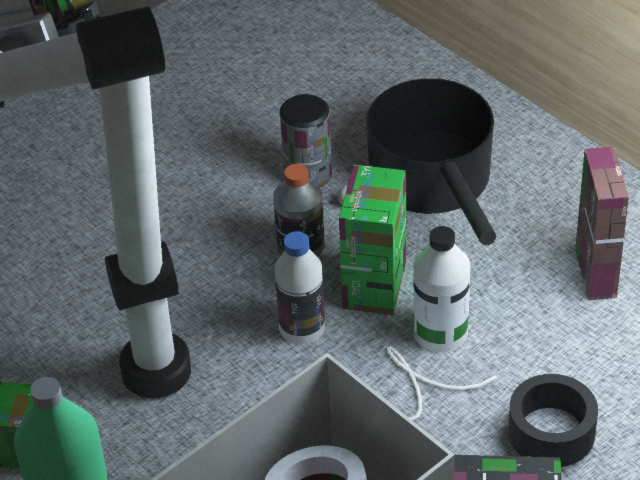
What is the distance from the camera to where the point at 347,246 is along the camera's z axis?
2.223 m

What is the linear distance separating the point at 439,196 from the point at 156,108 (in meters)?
0.457

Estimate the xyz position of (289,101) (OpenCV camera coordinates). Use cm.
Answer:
(-4.1, -18.4, 240.7)

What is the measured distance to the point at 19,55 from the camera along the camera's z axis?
1871mm

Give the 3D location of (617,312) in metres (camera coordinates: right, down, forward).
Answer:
(0.376, 0.092, 2.287)

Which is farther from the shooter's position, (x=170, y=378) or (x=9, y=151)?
(x=9, y=151)

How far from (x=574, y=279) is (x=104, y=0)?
1.647 metres

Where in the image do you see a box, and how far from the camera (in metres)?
(373, 239), 2.205 metres

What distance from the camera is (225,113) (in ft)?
8.462

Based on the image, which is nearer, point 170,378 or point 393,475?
point 393,475

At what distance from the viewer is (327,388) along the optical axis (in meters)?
2.067

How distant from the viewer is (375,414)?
79.20 inches

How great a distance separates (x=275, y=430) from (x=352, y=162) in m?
0.572

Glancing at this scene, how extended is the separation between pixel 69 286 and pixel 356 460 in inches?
21.39

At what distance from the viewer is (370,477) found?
82.99 inches

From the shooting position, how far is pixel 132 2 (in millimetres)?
3707

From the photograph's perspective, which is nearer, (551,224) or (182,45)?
(551,224)

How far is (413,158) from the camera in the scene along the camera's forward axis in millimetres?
2494
